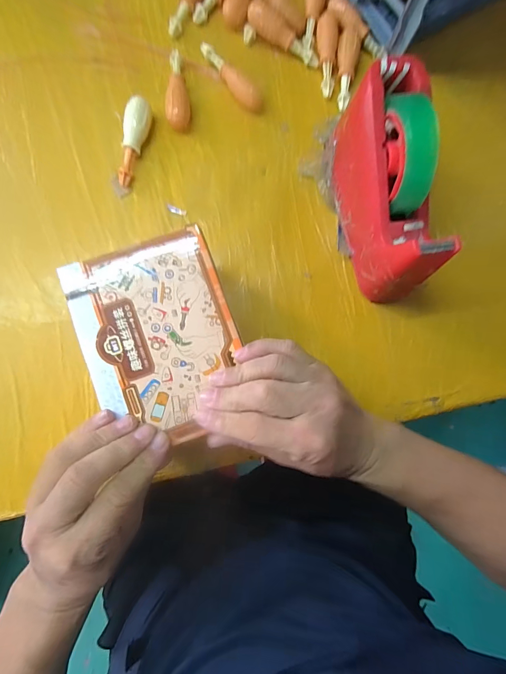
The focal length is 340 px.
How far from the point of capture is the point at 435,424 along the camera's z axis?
1066 millimetres

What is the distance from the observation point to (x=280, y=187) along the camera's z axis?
0.395 m

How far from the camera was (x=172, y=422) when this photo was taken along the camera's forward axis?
259 millimetres

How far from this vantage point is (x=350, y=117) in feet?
1.105

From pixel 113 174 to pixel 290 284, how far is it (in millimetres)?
230

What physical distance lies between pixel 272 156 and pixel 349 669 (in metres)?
0.464

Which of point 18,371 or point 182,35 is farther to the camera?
point 182,35

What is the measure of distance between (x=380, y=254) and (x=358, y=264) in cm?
4.0

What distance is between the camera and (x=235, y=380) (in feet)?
0.818

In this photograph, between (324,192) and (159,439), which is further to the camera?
(324,192)

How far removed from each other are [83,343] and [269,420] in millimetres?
151

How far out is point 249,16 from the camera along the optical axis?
0.395 m

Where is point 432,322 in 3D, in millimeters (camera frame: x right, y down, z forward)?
(203, -16, 386)

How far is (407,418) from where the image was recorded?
37.5 centimetres

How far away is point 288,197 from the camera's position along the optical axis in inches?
15.49

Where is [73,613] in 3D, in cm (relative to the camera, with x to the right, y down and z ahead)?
(-13.3, 20.4, 25.2)

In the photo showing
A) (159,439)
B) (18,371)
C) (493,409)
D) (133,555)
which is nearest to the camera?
(159,439)

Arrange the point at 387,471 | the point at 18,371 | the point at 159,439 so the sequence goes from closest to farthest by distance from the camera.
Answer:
the point at 159,439, the point at 387,471, the point at 18,371

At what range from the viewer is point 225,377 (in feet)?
0.831

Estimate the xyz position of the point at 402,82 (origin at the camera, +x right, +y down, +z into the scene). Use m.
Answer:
(0.138, -0.235, 0.316)

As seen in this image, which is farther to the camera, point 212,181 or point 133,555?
point 133,555

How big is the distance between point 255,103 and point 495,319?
374 mm

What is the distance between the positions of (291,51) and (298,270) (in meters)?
0.265
